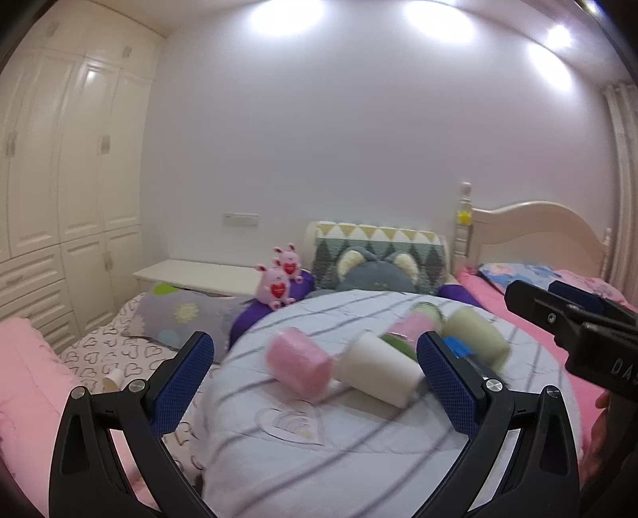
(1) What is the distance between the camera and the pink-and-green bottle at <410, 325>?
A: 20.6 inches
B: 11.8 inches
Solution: B
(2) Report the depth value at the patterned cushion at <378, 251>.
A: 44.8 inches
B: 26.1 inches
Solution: A
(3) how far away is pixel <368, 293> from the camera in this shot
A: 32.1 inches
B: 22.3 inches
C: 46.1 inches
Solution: B
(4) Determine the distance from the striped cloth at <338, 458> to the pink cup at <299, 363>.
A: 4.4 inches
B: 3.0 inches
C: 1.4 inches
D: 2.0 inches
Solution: A
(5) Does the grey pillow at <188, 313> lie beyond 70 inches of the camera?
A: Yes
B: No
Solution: B
